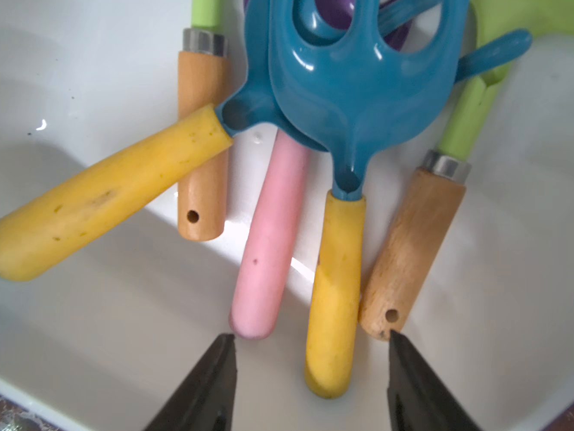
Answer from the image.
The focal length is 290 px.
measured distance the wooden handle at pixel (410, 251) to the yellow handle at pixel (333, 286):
37 mm
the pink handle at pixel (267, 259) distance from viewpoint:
136 mm
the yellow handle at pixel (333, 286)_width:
22 mm
